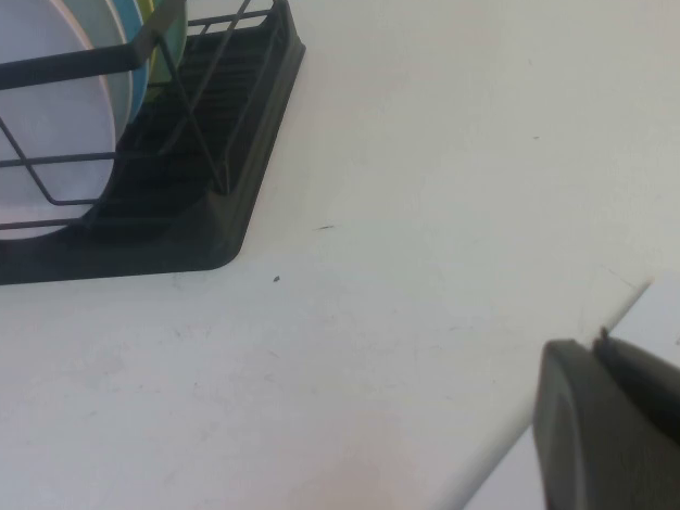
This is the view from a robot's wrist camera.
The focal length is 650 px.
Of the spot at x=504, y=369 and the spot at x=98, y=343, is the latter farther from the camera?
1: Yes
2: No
1
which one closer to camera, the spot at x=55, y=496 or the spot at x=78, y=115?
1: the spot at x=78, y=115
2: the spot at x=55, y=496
2
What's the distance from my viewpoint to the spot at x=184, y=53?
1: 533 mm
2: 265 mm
1
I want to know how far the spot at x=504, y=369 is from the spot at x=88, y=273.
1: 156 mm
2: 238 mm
2
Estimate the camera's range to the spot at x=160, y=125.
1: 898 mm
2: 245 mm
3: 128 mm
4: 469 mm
4
